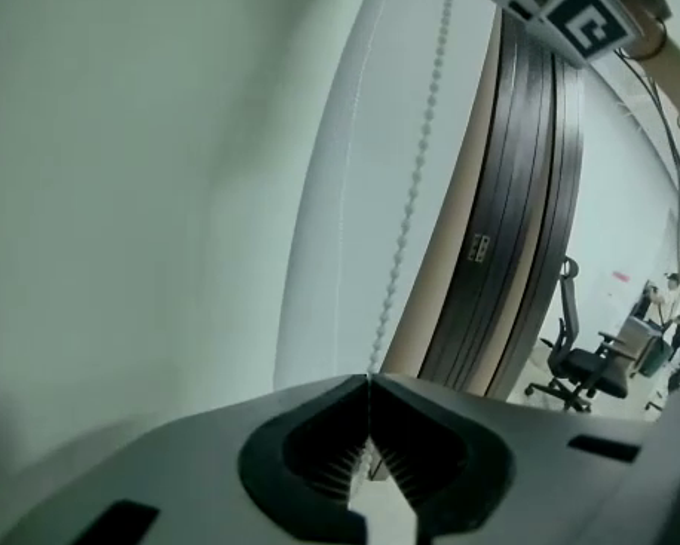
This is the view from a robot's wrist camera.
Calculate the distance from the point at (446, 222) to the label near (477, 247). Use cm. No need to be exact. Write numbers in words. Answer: nine centimetres
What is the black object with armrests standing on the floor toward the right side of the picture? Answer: An office chair
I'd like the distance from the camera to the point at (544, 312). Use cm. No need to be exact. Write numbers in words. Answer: fifty-seven centimetres
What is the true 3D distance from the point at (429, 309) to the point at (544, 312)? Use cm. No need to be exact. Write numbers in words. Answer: fifty-three centimetres
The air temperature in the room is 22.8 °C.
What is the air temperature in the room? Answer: 22.8 °C
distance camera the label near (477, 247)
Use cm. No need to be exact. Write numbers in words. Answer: thirty-eight centimetres
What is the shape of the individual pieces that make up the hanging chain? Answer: Small, rounded beads
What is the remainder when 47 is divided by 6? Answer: The remainder is 5.
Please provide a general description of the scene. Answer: The photo shows an indoor room viewed from behind a dark gripper, with a pale wall on the left and a light panel beside a hanging beaded chain. Dark framing runs along the middle of the view, and a black-and-white patterned marker appears near the top right. Furniture is visible in the background on the right.
